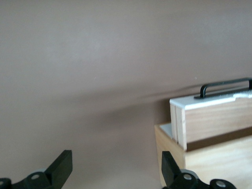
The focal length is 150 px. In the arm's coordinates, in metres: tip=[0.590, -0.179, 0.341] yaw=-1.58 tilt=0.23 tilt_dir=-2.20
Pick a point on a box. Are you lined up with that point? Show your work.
Box: pixel (208, 165)
Where the gripper would land: (103, 92)
Offset right in the picture ≈ 0.246 m
Offset up in the picture ≈ -0.165 m
Picture right, in the arm's axes = (cos(yaw), sin(yaw)) = (cos(-1.58), sin(-1.58)) = (-0.009, -1.000)
Picture up, in the arm's axes = (-sin(yaw), cos(yaw)) = (1.000, -0.009)
Move = offset right · picture right + offset up · picture up = 0.246 · (-0.009, -1.000) + (-0.165) · (1.000, -0.009) = (-0.167, -0.245) m
New position = tip + move = (0.590, -0.179) + (-0.167, -0.245) = (0.423, -0.424) m
Length of the move = √((-0.167)² + (-0.245)²) = 0.297 m
Lined up (within 0.02 m)? 0.297 ≥ 0.02, so no
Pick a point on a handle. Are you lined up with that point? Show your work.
Handle: pixel (224, 82)
Where the gripper would land: (103, 92)
Offset right in the picture ≈ 0.325 m
Offset up in the picture ≈ 0.036 m
Picture right, in the arm's axes = (cos(yaw), sin(yaw)) = (cos(-1.58), sin(-1.58)) = (-0.009, -1.000)
Picture up, in the arm's axes = (-sin(yaw), cos(yaw)) = (1.000, -0.009)
Move = offset right · picture right + offset up · picture up = 0.325 · (-0.009, -1.000) + 0.036 · (1.000, -0.009) = (0.033, -0.325) m
New position = tip + move = (0.590, -0.179) + (0.033, -0.325) = (0.623, -0.504) m
Length of the move = √(0.033² + (-0.325)²) = 0.327 m
Lined up (within 0.02 m)? 0.327 ≥ 0.02, so no
